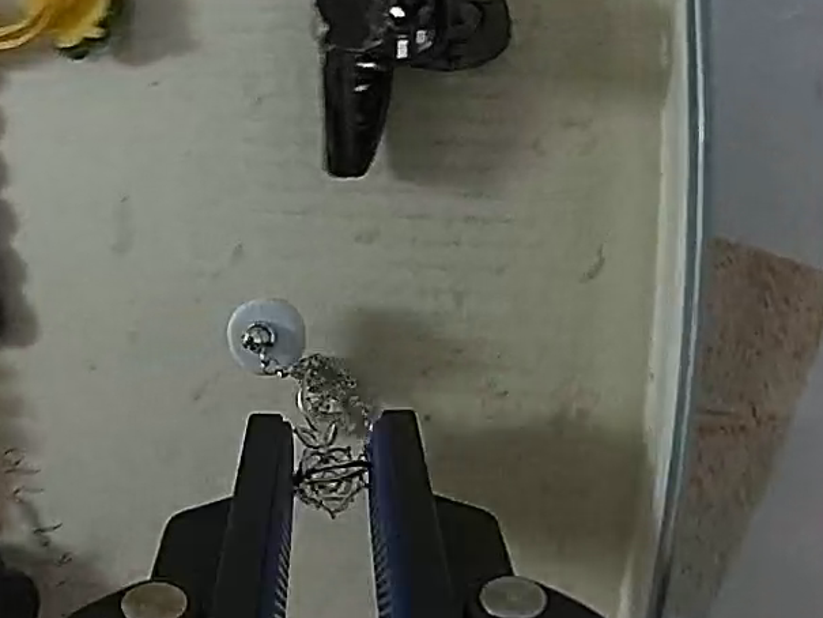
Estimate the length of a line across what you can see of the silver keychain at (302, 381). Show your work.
Physical size ≈ 3.7 cm
Opposite edges: (265, 300), (355, 497)
Apparent size = √((355 − 265)² + (497 − 300)²) = 217 px
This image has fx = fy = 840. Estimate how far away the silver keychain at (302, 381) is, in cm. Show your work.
Distance = focal length × physical size / apparent size = 840 × 3.7 / 217 = 14.3 cm
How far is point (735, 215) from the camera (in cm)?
11.9
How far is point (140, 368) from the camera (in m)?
0.151
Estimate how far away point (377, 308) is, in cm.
13.6
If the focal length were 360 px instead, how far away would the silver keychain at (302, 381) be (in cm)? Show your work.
Distance = focal length × physical size / apparent size = 360 × 3.7 / 217 = 6.1 cm
